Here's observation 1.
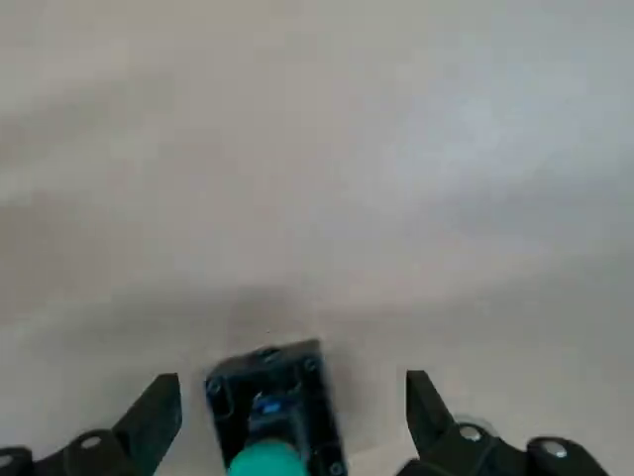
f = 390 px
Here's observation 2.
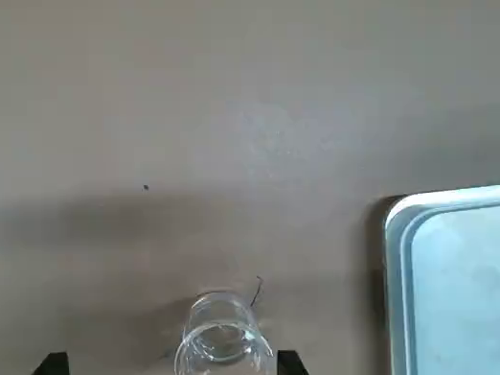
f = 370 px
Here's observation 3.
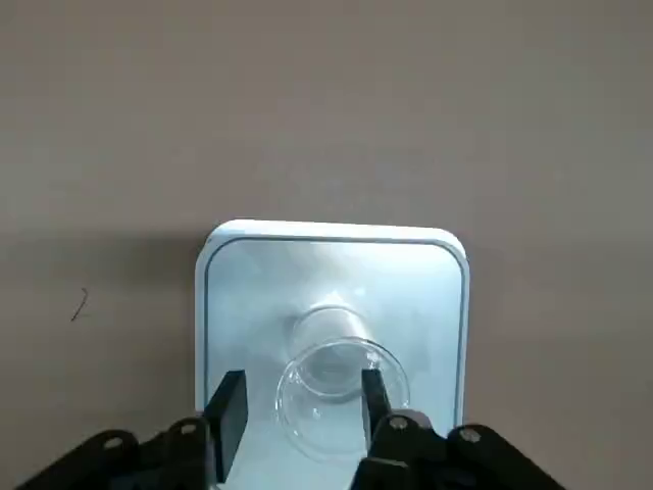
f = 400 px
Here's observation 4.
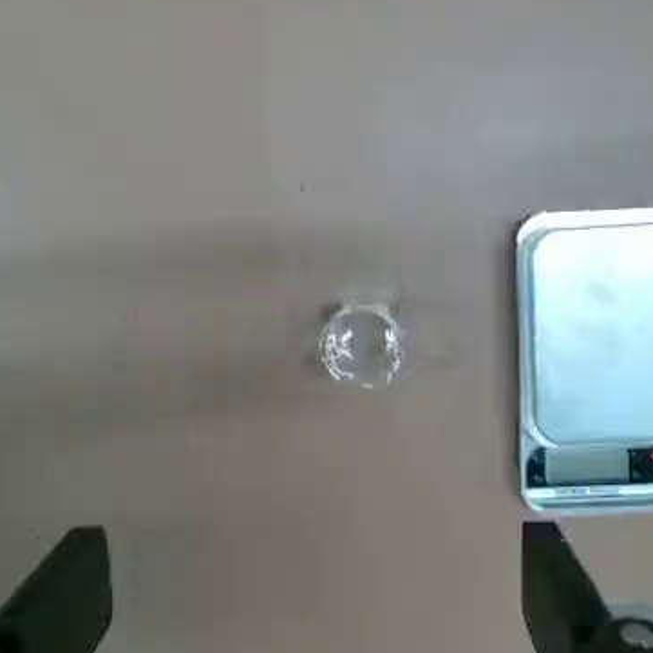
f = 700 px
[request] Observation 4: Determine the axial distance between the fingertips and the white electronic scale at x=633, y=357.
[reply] Around 28.6 cm forward.
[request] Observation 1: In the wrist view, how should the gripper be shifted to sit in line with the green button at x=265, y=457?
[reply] Needs 1.8 cm to the left and 5.9 cm down to point at the green button at x=265, y=457.
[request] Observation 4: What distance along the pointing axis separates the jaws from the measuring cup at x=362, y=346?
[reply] About 32.2 cm.
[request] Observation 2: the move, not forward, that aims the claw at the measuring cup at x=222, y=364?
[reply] Just 2.6 cm to the right and 4.8 cm down.
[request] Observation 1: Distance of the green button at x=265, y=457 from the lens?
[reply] About 19.2 cm from the camera.
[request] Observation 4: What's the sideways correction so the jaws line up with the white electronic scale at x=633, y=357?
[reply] It comes to 18.1 cm to the right.
